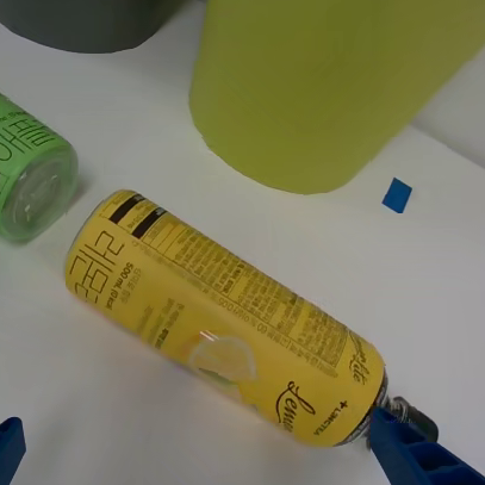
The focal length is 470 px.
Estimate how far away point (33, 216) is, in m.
0.264
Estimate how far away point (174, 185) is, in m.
0.328
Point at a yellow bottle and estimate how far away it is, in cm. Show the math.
Location: (150, 272)
Endpoints: (210, 382), (275, 281)
Span in pixels = √((275 − 210)² + (382 − 281)²) = 120 px
True span ≈ 6.1 cm
Distance from the camera = focal length × true span ÷ span in pixels = 470 × 6.1 ÷ 120 = 23.9 cm
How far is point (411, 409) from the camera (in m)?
0.242
